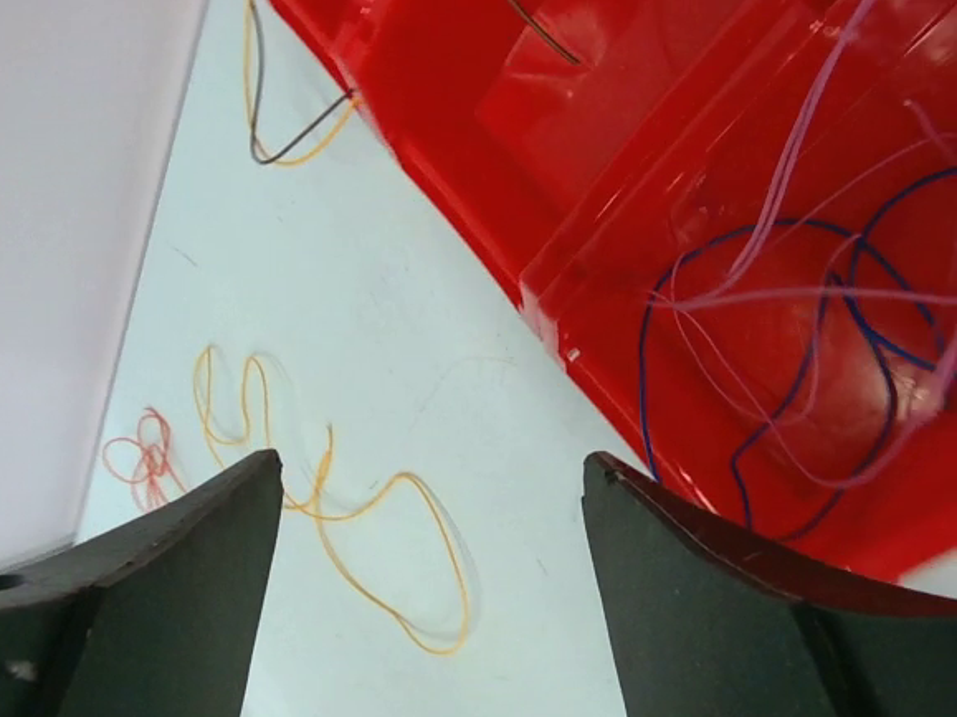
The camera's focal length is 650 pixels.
Say whether the arm needs to shift left or right to align with the red tray at <488, 136>.
a. right
b. left
Answer: a
What's the forward offset of the red tray at <488, 136> from the fingertips along the tool axis?
a. 0.09 m
b. 0.19 m
c. 0.42 m
Answer: b
